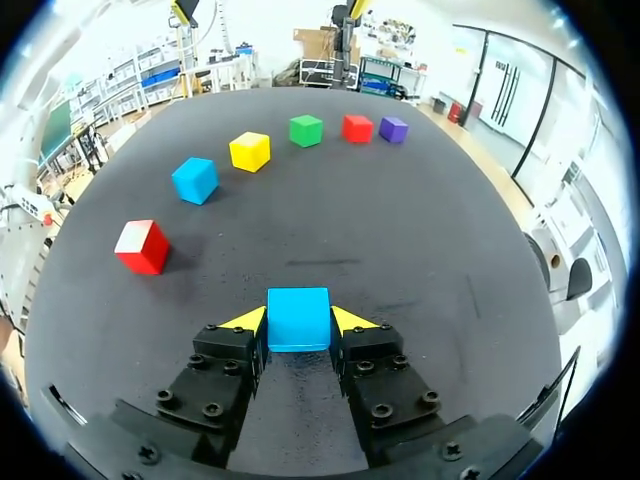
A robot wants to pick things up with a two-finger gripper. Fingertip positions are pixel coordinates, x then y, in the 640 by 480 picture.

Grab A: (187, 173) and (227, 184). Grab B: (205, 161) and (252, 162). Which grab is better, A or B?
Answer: A

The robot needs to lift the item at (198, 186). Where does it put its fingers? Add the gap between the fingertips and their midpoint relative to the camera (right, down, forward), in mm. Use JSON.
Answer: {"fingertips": [[163, 194], [236, 180]], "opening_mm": 78, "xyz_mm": [-103, -43, 181]}

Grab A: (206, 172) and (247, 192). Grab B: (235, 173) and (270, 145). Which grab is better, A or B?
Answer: B

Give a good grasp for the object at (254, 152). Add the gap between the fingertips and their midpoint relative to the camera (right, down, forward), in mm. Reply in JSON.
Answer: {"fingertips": [[217, 169], [282, 148]], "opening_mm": 77, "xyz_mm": [-58, -80, 213]}

